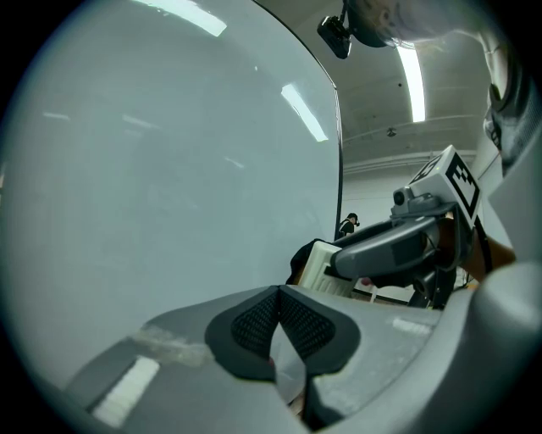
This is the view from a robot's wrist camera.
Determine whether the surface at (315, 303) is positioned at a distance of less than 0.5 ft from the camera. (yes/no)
yes

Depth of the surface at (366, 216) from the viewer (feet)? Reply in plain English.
The depth is 8.0 ft.

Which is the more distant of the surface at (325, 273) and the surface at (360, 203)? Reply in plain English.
The surface at (360, 203) is deeper.

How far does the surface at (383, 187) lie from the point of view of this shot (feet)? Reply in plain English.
Around 7.3 ft.

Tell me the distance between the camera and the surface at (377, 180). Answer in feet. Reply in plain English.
Approximately 7.7 ft.

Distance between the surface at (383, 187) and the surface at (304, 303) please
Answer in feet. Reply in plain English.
Looks like 10.7 ft.

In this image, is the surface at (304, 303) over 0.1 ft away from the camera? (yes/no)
yes

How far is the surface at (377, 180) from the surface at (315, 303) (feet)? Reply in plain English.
I'd say 10.9 ft.

